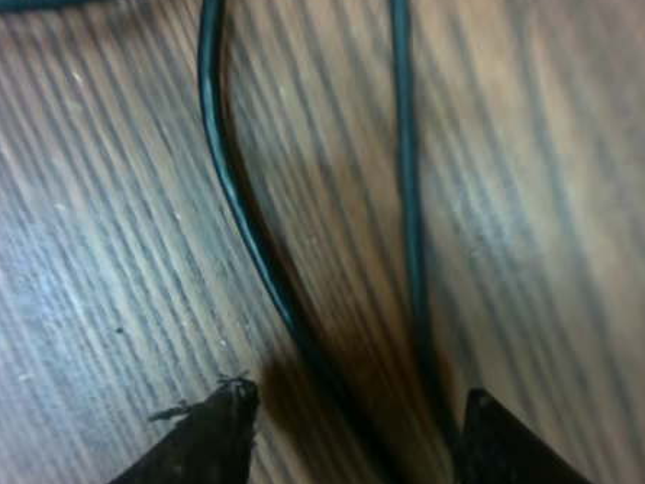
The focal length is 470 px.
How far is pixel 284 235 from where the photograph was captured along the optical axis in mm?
104

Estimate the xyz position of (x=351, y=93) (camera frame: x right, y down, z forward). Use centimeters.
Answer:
(0.6, -3.2, 10.0)

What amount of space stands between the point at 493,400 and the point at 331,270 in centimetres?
4.2

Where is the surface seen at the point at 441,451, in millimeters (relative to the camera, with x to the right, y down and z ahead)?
(27, 48, 106)

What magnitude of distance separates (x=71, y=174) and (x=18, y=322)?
0.116ft

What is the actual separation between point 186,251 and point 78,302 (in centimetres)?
2.7

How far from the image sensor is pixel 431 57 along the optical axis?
0.321 feet

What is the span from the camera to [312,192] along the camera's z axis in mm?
102

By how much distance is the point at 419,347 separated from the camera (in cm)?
10.3

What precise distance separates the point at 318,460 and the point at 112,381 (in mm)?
50

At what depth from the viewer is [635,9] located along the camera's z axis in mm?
94

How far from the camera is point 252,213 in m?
0.103

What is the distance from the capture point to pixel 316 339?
10.5 centimetres

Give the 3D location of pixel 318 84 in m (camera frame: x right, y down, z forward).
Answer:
(-0.001, -0.033, 0.100)

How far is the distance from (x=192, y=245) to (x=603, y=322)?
0.093 metres

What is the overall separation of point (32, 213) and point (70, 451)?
0.055 metres

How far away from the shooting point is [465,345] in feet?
0.339

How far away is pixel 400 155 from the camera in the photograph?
3.93 inches
